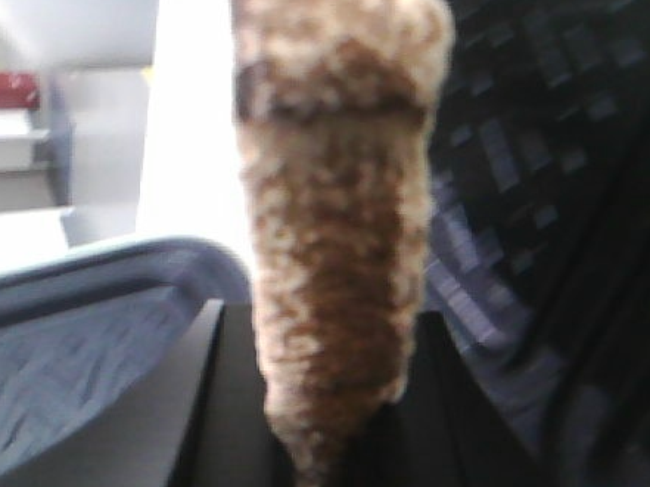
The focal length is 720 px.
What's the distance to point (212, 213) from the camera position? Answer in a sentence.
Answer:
The depth is 498 mm.
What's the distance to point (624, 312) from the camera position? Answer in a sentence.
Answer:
The depth is 144 mm.
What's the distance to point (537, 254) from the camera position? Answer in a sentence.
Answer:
The depth is 163 mm.
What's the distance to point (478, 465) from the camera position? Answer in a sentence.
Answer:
The depth is 80 mm.
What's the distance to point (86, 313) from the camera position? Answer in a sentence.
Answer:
The depth is 223 mm.
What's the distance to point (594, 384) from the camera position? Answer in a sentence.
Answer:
The depth is 152 mm.
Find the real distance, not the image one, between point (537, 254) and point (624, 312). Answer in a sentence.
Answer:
I get 24 mm.
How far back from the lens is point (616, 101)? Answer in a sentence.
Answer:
That's 140 mm.
